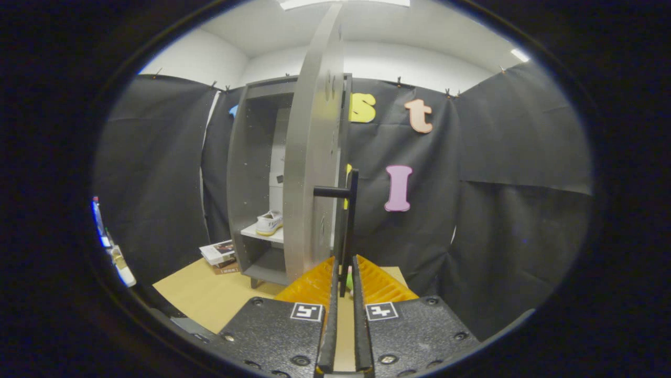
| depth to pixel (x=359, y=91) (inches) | 38.0 |
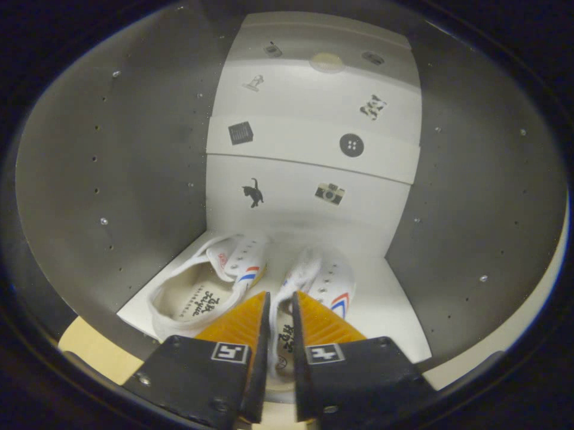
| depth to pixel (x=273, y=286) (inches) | 8.7 |
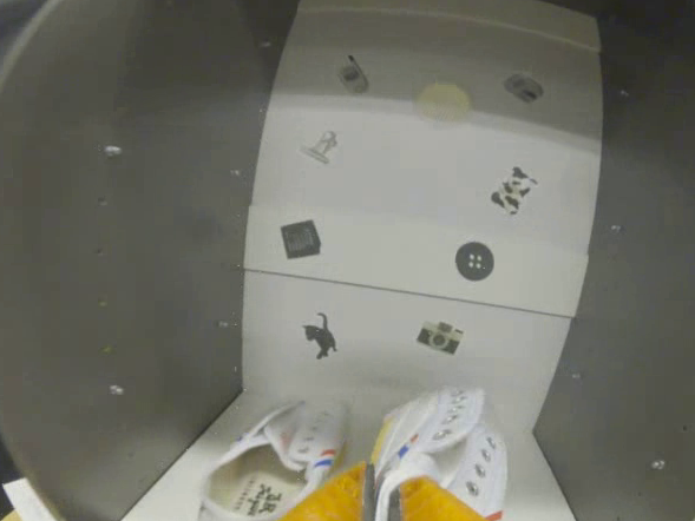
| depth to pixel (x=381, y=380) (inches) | 14.7 |
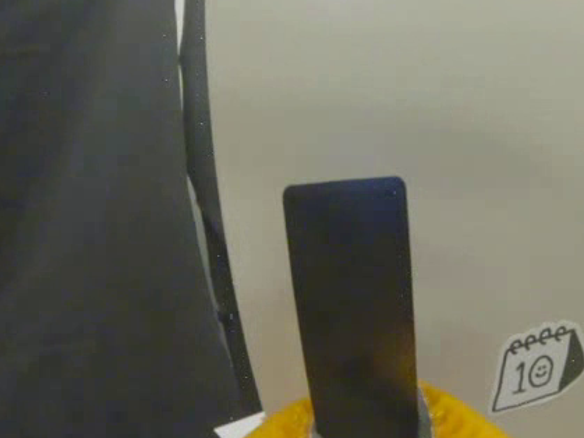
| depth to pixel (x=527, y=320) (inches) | 5.9 |
